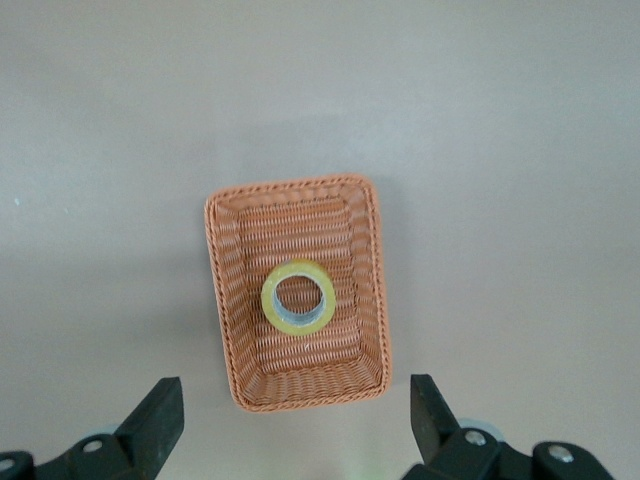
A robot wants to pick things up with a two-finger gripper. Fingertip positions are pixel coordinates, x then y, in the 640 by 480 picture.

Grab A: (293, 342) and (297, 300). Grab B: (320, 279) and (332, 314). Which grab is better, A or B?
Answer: A

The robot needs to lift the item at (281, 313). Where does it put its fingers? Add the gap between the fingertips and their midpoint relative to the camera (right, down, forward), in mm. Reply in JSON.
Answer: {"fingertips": [[313, 295], [340, 298]], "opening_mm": 43, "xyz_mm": [7, 86, 600]}

